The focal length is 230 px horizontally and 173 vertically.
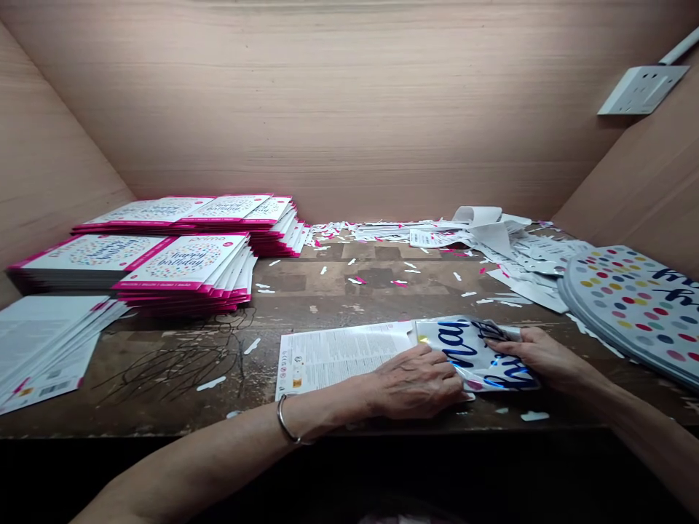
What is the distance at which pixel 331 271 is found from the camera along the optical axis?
0.486 m

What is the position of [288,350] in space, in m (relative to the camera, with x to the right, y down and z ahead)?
(-0.086, 0.164, 0.320)

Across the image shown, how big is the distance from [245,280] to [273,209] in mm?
225

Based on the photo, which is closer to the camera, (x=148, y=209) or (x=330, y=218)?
(x=148, y=209)

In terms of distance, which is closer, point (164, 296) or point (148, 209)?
point (164, 296)

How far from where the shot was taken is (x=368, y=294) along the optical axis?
1.396 ft

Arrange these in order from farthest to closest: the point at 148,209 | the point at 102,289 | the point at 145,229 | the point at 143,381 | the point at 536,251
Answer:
the point at 536,251
the point at 148,209
the point at 145,229
the point at 102,289
the point at 143,381

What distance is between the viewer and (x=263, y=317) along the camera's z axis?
377 millimetres

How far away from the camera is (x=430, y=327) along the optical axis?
1.118 ft

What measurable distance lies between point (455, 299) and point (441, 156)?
436 mm

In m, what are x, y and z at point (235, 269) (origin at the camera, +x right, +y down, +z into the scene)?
(-0.206, 0.019, 0.412)

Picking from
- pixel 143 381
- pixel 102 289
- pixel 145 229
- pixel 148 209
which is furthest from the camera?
pixel 148 209

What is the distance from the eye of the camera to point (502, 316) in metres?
0.384

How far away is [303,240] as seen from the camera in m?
0.595

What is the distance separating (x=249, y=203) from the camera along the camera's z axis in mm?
520

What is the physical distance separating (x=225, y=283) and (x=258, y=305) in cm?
7.6

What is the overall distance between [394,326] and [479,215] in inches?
17.91

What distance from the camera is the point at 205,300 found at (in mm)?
347

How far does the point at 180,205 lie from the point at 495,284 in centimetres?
71.3

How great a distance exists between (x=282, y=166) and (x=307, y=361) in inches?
21.80

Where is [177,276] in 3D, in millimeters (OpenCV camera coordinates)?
(-264, 29, 349)

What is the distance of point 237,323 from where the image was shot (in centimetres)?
36.6

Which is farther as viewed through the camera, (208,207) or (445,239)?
(445,239)
